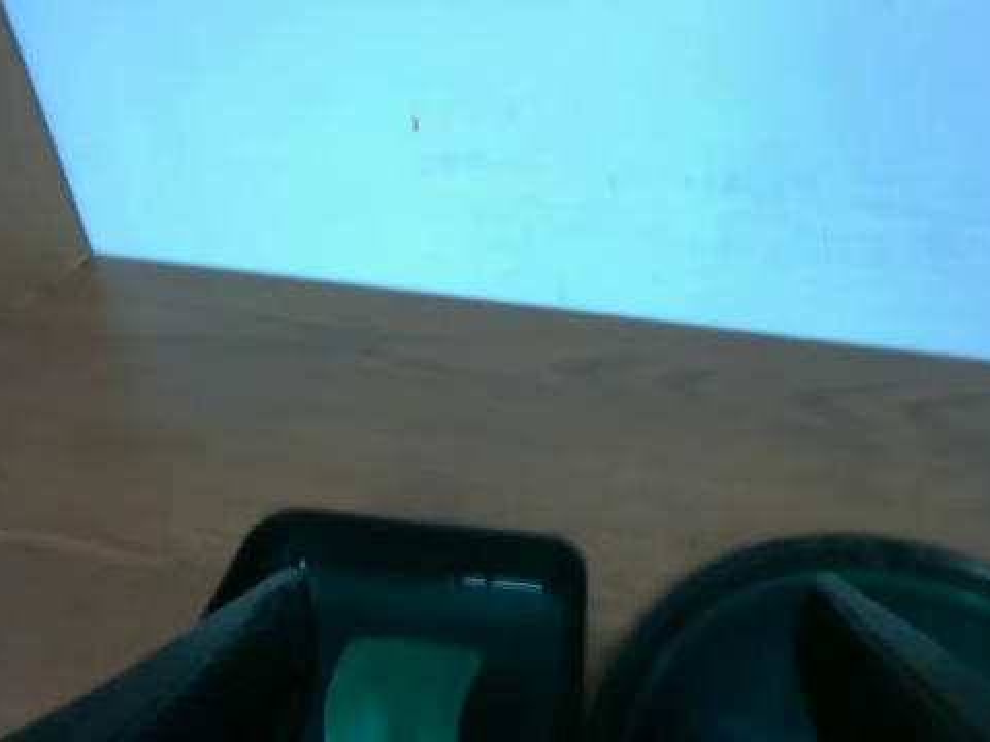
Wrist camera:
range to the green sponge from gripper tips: 252 millimetres
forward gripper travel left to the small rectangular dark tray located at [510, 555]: 228 millimetres
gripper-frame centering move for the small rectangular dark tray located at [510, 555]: 27 millimetres left; 192 millimetres down
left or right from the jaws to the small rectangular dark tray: Left
